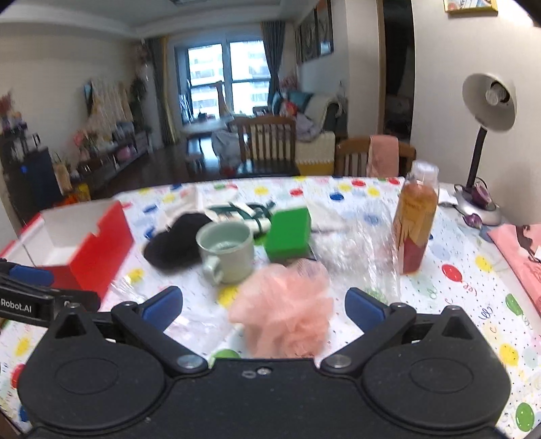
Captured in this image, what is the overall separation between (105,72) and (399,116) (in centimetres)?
453.1

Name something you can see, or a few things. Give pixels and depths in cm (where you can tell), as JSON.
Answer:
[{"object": "amber bottle", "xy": [414, 230], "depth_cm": 33.6}, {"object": "peach mesh bath pouf", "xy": [287, 311]}, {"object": "balloon-print counter", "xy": [473, 287], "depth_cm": 33.1}, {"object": "desk lamp", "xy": [487, 111]}]

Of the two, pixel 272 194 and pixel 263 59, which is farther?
pixel 263 59

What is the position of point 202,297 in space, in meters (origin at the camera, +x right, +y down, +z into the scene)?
(-0.097, 0.103, 0.373)

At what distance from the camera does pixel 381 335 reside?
0.238 feet

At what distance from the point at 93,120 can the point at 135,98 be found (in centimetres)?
125.8

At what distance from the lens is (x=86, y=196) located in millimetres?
2188

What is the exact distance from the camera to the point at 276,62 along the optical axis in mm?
3960

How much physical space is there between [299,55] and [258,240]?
161.97 inches

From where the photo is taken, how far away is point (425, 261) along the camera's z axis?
405 millimetres

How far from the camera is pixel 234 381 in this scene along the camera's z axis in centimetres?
5.4

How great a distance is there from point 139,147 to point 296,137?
120.99 inches

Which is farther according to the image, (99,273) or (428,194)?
(99,273)

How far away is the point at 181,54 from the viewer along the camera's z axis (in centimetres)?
390.3

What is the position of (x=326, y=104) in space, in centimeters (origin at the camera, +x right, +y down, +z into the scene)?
(51.2, -106.2, 189.7)

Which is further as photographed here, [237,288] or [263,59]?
[263,59]

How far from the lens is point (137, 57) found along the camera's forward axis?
3.46 metres

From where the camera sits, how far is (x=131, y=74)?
347.5 centimetres
